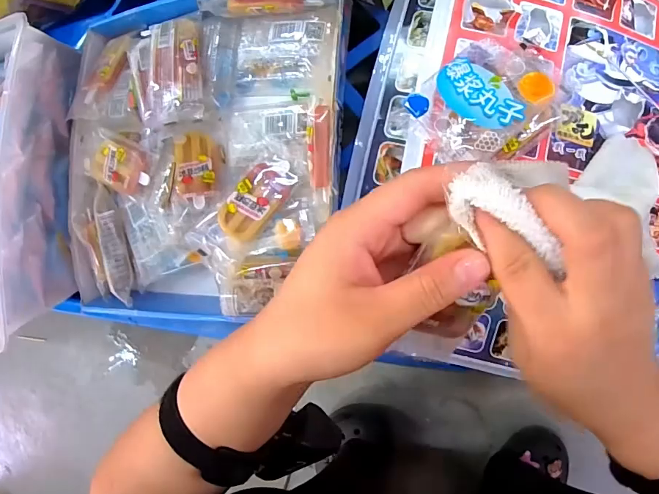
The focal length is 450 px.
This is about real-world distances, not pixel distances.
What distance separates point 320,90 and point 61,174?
28.3cm

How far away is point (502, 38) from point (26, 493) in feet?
4.008

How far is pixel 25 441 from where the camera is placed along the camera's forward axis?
730mm

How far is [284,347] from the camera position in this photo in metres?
0.195

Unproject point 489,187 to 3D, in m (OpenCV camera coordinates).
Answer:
(0.060, -0.024, 0.164)

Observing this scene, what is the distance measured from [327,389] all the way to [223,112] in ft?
1.148

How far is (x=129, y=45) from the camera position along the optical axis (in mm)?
369

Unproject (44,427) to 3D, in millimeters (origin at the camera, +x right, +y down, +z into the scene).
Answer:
(-579, 309, 702)

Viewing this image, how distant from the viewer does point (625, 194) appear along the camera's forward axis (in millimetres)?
274

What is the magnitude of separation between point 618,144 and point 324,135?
219 millimetres

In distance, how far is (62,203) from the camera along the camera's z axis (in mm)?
410

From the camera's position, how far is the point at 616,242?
146 millimetres

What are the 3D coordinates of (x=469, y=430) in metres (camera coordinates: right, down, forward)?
(0.178, 0.238, 0.529)

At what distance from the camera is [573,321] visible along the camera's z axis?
0.522 ft

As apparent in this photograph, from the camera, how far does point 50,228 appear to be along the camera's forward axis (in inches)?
15.84

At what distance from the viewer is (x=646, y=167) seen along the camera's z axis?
27.0 cm
